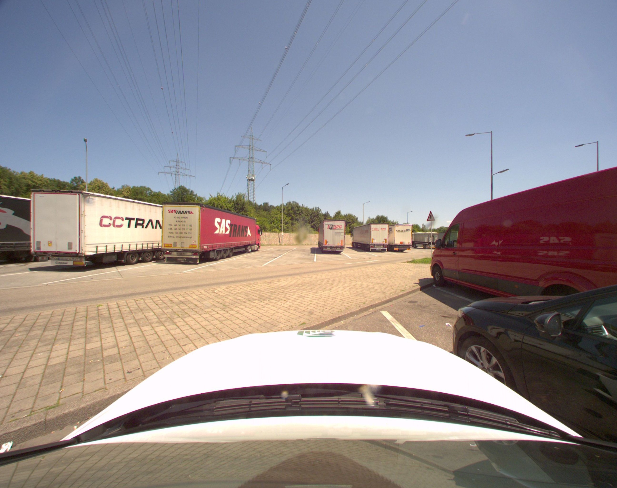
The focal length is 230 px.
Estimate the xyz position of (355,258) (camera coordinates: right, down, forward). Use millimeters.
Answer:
(4158, 1500, 22333)

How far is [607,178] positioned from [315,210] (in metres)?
58.6

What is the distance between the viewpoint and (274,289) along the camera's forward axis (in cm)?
692

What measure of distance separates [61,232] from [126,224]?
2856 millimetres

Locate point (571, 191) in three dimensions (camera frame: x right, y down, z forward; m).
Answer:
(4.08, -0.79, 3.63)

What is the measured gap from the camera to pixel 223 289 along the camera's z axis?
265 inches

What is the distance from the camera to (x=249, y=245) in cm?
2632

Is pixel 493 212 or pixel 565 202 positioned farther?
pixel 493 212

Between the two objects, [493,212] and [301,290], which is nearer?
[493,212]

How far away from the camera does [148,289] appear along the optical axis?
7.43m

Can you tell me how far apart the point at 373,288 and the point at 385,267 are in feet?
18.2

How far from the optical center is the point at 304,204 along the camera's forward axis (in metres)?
61.9

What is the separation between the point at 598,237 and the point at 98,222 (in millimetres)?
17867

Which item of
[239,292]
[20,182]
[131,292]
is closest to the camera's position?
[239,292]

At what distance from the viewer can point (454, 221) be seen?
715 centimetres

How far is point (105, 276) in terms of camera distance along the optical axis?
10.9 meters

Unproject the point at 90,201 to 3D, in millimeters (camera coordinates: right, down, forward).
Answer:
(-11344, -2069, 11765)

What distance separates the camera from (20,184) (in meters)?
73.7

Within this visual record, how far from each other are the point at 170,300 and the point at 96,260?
1335 centimetres

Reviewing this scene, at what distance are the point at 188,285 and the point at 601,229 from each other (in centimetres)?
967

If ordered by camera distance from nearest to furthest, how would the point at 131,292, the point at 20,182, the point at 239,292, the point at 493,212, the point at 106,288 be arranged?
the point at 493,212 < the point at 239,292 < the point at 131,292 < the point at 106,288 < the point at 20,182

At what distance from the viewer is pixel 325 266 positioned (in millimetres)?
14329

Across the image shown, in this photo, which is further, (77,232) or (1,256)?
(1,256)
